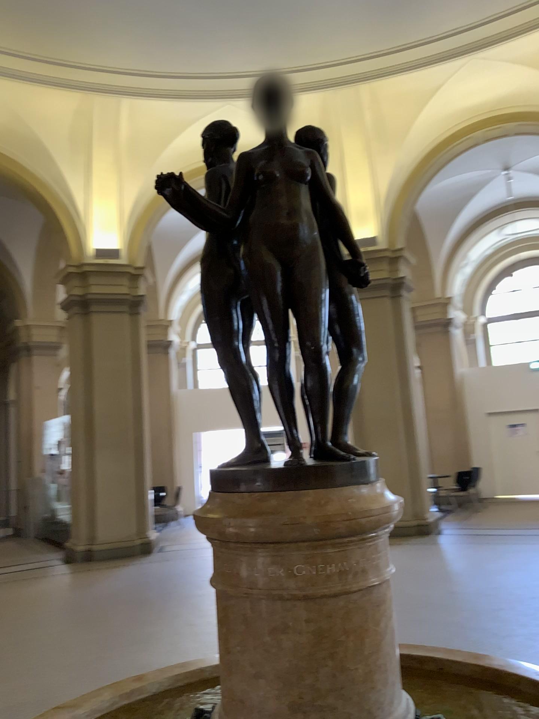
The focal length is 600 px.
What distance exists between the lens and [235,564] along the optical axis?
1386 millimetres

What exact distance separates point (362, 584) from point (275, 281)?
0.73 meters

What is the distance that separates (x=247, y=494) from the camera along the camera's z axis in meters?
1.38

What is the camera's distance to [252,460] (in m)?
1.50

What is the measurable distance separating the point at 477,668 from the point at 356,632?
102cm

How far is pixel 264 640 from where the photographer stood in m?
1.33

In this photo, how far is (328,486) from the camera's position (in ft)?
4.50

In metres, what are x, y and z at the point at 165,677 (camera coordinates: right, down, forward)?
(-0.38, 1.17, 2.20)

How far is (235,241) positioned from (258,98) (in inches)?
13.9

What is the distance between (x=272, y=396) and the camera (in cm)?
148

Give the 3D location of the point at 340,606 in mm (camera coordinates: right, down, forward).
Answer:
(153, 551, 1328)

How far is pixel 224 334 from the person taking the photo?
63.2 inches

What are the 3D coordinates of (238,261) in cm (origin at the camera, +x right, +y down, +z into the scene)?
(-9, -26, 162)

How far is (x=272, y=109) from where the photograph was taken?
1.48 meters

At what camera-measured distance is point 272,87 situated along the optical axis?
1.49 metres

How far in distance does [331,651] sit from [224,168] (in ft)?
4.02

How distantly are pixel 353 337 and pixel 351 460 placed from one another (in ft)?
1.39
